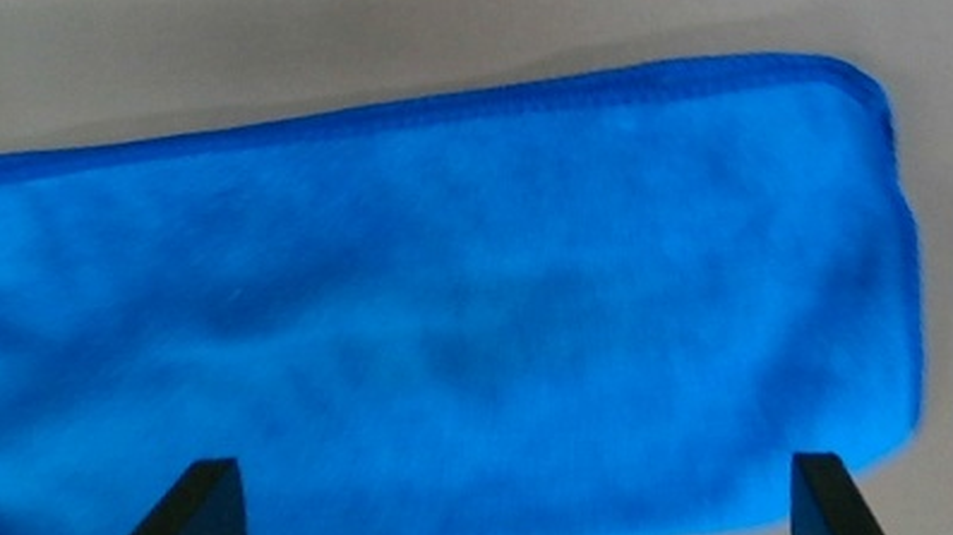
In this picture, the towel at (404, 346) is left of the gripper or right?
Left for the towel at (404, 346).
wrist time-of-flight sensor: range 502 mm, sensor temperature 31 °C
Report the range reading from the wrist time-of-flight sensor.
502 mm
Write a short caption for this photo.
Blue cloth on a grey surface
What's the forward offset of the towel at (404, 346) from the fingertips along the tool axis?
11.6 cm.
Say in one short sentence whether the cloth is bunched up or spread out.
The cloth is spread out mostly flat.
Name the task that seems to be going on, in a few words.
Possibly folding or picking up a cloth
